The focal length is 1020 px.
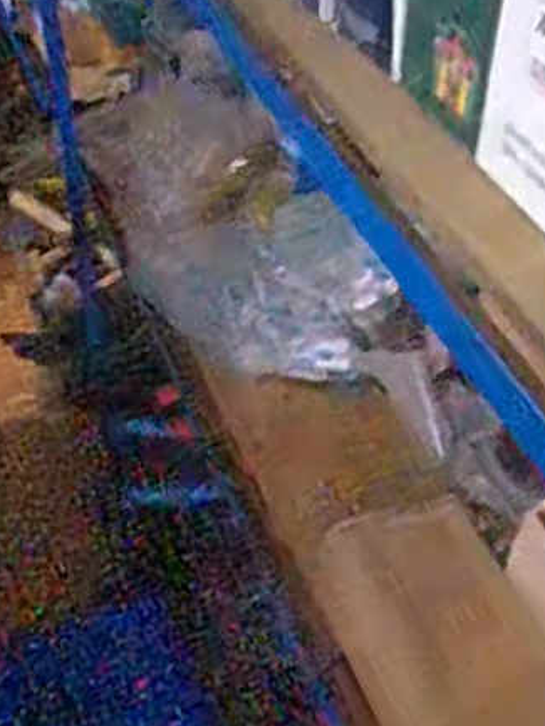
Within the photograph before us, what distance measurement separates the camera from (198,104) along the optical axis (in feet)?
4.599

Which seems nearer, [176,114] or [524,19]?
[524,19]

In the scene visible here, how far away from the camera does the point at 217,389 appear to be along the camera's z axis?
1230 millimetres

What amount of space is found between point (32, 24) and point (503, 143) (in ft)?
3.713

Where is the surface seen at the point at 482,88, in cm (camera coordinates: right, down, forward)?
(11.4, -14.9, 53.5)

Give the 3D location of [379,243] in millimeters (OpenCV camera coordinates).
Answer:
(120, -133, 1127)

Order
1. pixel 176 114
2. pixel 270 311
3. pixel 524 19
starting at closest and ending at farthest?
pixel 524 19 < pixel 270 311 < pixel 176 114

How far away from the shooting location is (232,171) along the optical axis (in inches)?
52.02

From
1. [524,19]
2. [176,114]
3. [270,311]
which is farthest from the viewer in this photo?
[176,114]

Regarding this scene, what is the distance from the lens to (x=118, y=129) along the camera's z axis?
4.718ft

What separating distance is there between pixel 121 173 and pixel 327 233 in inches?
18.32

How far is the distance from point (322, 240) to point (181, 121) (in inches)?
15.49

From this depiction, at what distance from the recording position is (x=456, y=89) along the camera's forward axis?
561 mm

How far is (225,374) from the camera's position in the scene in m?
1.215

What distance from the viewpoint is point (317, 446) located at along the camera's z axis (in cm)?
124.6

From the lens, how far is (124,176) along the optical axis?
147.0 cm

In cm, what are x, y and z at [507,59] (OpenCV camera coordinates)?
(12.1, -15.6, 50.5)

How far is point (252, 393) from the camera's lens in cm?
122.2

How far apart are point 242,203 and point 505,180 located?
0.820 m

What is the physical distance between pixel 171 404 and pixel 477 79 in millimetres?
783

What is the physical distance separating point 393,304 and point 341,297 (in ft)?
0.195

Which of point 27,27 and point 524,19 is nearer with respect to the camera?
point 524,19
